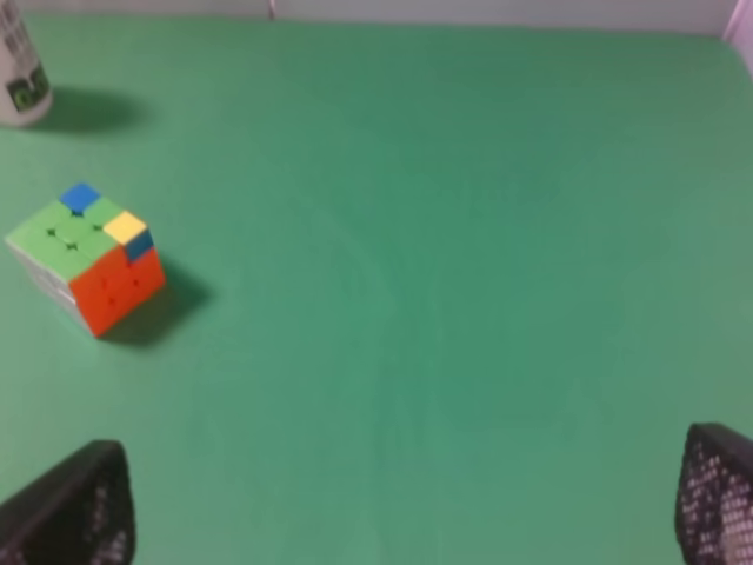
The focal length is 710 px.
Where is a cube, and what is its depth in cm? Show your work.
Location: (87, 252)
Edges: (51, 204), (133, 309)
Size in pixels = √((133 − 51)² + (309 − 204)²) = 133 px
Real size ≈ 7.6 cm
Depth = focal length × real size ÷ size in pixels = 710 × 7.6 ÷ 133 = 40.6 cm
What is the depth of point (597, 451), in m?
0.406
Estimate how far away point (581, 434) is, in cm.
41.1
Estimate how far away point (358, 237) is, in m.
0.490
